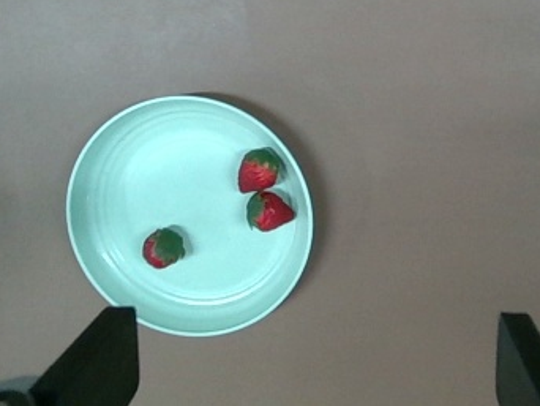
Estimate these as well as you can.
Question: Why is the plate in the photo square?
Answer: The plate isn't square; it is round.

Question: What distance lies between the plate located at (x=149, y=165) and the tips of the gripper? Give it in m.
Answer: 0.370 metres

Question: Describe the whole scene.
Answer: Three red strawberries with green leaves sit on a light turquoise round plate, two close together on the right and one at the lower left. The plate rests on a plain brownish-grey surface. Dark gripper fingers show at the bottom left and bottom right edges.

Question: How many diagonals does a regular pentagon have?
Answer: Five diagonals

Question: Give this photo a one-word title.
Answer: Strawberries

